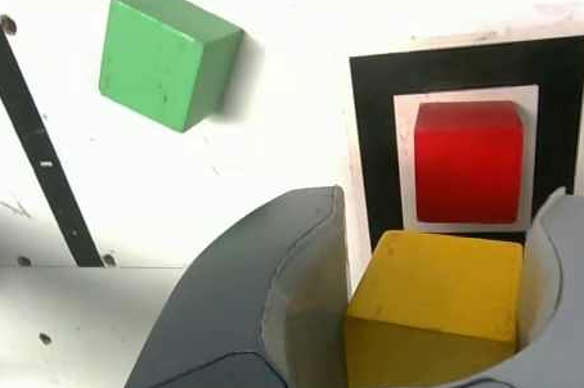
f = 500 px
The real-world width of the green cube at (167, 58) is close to 55 millimetres.
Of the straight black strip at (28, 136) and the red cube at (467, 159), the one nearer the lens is the red cube.
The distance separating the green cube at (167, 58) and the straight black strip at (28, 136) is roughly 131 millimetres.
